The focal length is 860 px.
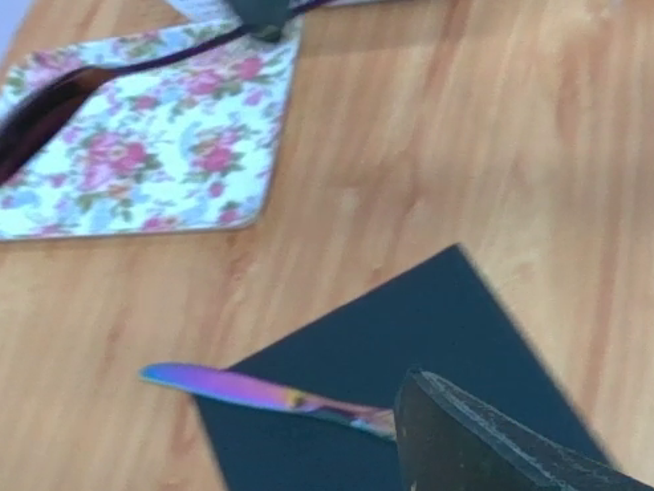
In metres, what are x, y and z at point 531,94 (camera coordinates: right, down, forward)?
(0.134, -0.101, 0.622)

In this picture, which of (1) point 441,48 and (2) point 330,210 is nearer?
(2) point 330,210

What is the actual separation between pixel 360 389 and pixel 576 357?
123mm

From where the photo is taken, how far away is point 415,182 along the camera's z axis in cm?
61.0

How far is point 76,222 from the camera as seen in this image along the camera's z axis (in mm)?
684

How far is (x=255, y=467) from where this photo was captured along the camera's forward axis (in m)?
0.527

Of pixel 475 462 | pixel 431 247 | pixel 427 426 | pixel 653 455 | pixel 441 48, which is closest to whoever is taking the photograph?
pixel 475 462

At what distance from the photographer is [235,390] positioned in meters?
0.559

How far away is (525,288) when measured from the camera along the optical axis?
1.783ft

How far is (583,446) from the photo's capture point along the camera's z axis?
19.02 inches

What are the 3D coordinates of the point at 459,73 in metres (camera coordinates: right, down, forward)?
(0.091, -0.122, 0.650)

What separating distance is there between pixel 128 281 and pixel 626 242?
1.106 ft

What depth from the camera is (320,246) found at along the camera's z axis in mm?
603

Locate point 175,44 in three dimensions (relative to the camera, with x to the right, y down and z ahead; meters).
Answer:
(-0.135, -0.178, 0.761)

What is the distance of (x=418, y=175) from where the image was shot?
61.2cm

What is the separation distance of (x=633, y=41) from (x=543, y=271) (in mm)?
182

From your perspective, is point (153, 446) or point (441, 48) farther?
point (441, 48)

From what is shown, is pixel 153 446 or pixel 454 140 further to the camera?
pixel 454 140

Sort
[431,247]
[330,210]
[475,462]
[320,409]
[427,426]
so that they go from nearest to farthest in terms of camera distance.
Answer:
[475,462] < [427,426] < [320,409] < [431,247] < [330,210]

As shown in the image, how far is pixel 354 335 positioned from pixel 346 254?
62mm

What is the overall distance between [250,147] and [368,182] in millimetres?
104

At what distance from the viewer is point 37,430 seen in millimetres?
588

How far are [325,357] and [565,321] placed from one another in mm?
142
